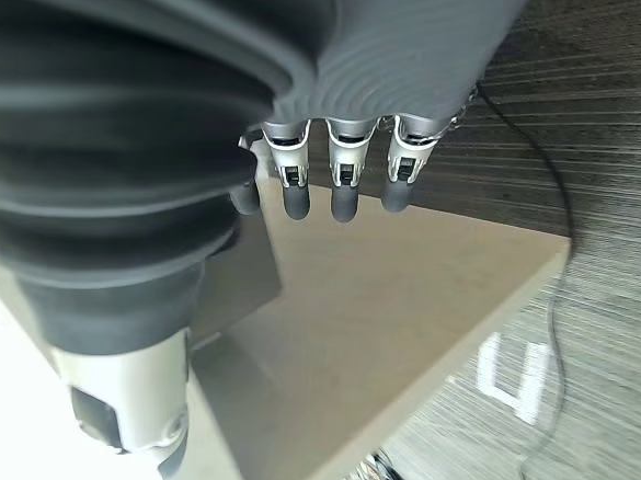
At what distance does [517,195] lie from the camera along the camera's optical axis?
717 mm

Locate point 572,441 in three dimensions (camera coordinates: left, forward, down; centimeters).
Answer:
(-62.0, 82.9, 49.5)

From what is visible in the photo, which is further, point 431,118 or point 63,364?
point 431,118

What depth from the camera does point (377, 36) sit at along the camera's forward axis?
0.230 ft

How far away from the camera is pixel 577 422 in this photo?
80.0 cm

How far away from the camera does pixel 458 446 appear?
3.898 feet

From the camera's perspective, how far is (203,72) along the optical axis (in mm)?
54

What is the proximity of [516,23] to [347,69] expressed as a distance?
2.321ft

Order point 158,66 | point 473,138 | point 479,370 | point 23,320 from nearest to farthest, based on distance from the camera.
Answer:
point 158,66
point 23,320
point 473,138
point 479,370

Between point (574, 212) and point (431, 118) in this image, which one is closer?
point (431, 118)

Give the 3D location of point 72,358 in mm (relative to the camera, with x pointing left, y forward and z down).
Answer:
(45, 60, 22)

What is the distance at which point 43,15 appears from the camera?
0.040 m

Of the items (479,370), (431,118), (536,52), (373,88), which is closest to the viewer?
(373,88)

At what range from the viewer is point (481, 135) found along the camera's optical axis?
72.6cm

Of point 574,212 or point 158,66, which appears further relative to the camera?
point 574,212

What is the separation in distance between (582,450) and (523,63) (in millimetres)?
888

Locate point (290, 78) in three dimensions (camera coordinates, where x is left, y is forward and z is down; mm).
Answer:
(6, 70, -32)

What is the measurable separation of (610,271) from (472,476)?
0.959 meters

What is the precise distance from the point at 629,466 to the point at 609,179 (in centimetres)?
65.3

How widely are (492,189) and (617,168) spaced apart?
0.209 metres

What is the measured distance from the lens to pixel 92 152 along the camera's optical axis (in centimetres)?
4.7

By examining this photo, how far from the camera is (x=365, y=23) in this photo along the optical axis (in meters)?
0.066
